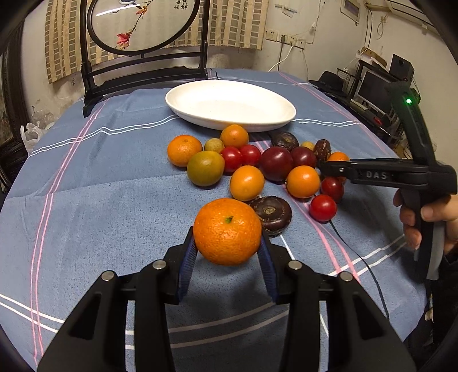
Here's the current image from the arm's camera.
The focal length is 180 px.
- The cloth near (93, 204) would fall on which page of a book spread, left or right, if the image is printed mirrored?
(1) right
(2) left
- (1) right
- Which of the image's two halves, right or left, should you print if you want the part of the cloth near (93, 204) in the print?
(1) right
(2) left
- (2) left
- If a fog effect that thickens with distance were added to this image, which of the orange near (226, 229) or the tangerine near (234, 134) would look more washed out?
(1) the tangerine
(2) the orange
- (1) the tangerine
